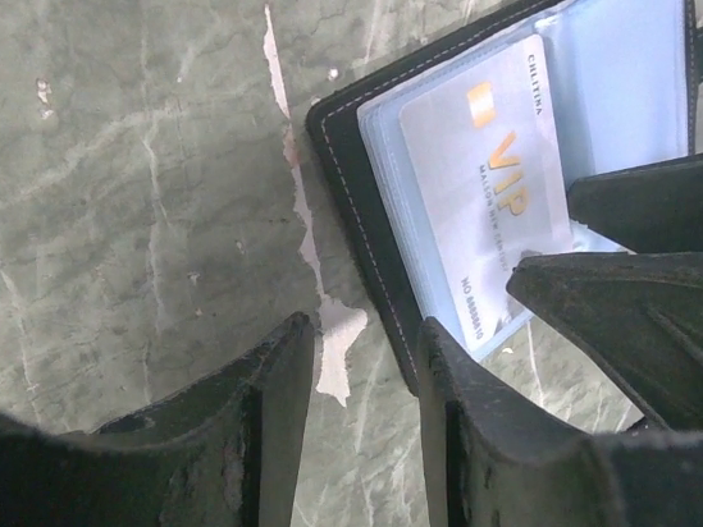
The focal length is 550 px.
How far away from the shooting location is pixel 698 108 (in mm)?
221

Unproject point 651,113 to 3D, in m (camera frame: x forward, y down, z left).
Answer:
(0.189, -0.054, -0.107)

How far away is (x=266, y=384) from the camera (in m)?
0.096

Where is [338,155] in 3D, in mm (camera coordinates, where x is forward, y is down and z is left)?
(137, -27, 3)

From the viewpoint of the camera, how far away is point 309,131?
136mm

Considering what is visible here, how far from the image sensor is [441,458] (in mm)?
87

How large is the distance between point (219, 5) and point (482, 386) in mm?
96

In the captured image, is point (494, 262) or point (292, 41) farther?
point (494, 262)

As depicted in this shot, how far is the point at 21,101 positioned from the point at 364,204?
0.077 meters

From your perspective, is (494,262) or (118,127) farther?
(494,262)

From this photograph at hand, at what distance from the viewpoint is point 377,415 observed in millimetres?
184

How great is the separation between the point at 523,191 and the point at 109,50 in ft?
0.387

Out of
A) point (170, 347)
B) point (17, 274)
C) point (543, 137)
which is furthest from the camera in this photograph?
point (543, 137)

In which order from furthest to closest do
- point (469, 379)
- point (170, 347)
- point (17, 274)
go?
1. point (170, 347)
2. point (17, 274)
3. point (469, 379)

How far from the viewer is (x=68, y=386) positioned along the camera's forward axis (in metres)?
0.131

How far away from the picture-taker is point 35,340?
0.409 ft

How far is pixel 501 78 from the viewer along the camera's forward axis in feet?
0.497

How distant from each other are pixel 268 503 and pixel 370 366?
8.2 centimetres

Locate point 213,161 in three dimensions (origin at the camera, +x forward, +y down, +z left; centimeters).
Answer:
(13.1, -2.4, 3.2)

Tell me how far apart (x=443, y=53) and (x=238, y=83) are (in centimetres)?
5.4

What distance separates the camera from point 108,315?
0.130 m

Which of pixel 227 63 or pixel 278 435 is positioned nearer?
pixel 278 435
